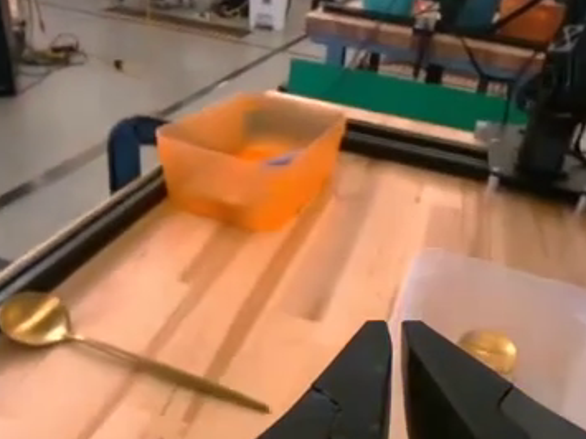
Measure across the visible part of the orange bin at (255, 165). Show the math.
Physical size ≈ 17.1 cm
Edge pixels: (159, 131), (327, 180)
Size in the image = √((327 - 159)² + (180 - 131)²) = 175 px
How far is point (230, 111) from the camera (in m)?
0.583
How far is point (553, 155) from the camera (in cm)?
62.6
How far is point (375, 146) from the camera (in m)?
0.667
